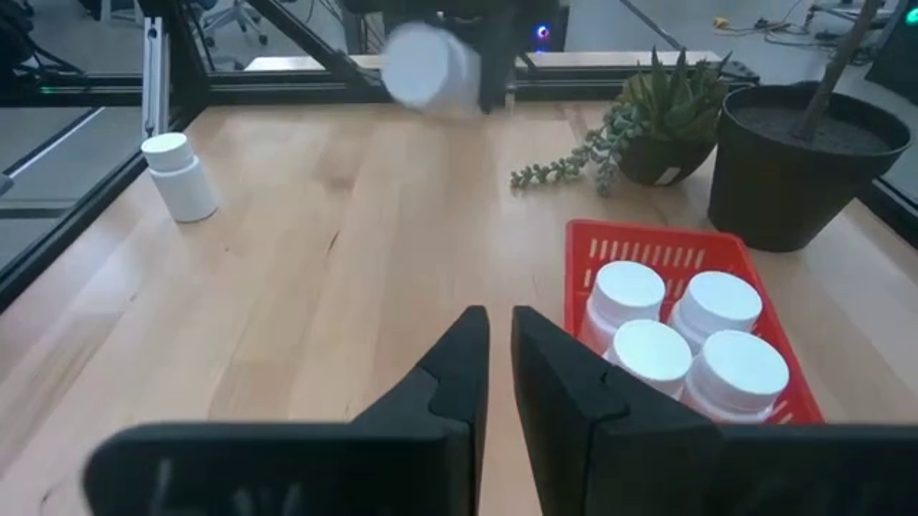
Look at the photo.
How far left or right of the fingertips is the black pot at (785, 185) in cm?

The left/right gap between the gripper fingers and the black pot at (785, 185) measures 22.5 centimeters to the right.

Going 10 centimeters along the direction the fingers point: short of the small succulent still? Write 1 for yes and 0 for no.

1

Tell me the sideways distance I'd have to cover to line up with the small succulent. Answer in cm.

Lining my fingers up with the small succulent takes a sideways move of 16.4 centimeters to the right.

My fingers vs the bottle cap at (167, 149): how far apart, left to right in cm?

Relative to the jaws, the side-to-side position of the bottle cap at (167, 149) is 24.9 centimeters to the left.

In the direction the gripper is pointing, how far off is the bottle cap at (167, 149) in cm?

Ignoring sideways offset, the bottle cap at (167, 149) is ahead of the fingertips along the approach axis by 28.8 centimeters.

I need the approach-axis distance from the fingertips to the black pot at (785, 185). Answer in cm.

To be level with the black pot at (785, 185), the gripper must still advance 23.4 centimeters.

